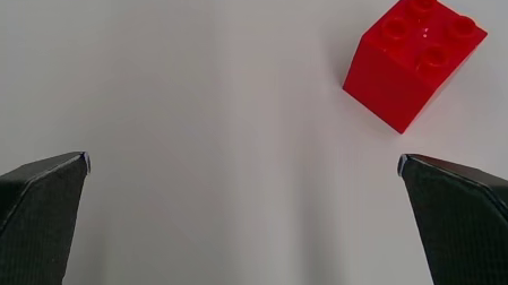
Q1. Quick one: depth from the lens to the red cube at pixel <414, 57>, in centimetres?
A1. 14.6cm

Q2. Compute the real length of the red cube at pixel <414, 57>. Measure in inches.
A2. 1.7in

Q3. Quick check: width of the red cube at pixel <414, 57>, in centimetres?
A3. 3.0cm

